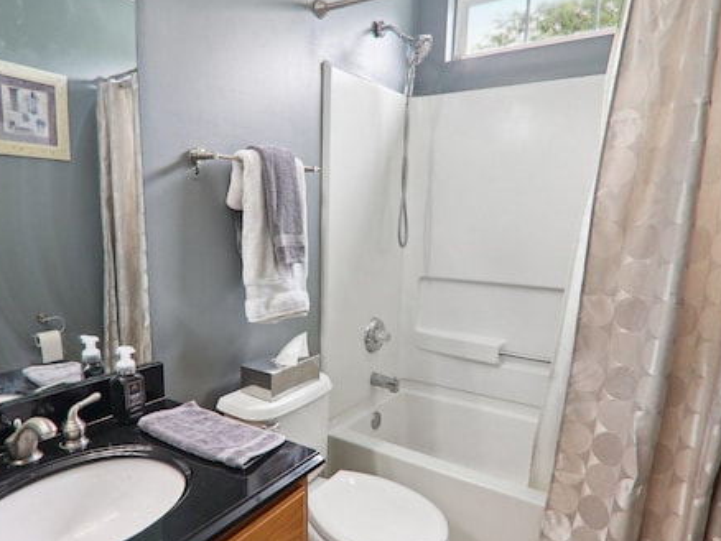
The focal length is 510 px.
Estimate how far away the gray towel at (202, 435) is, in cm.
113.3
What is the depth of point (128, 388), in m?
1.260
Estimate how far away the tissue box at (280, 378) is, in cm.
172.0
